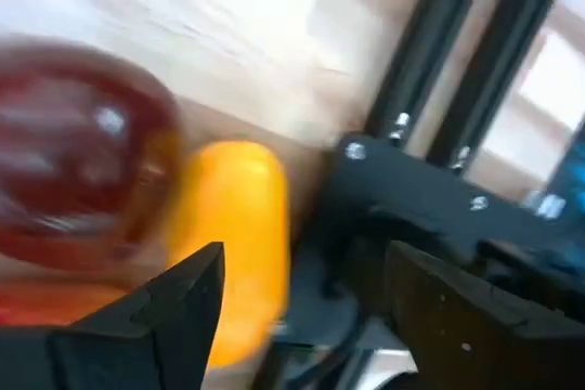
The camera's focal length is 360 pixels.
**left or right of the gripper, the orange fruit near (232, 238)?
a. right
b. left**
b. left

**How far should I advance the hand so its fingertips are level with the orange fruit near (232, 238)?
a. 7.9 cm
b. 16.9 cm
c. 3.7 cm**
c. 3.7 cm

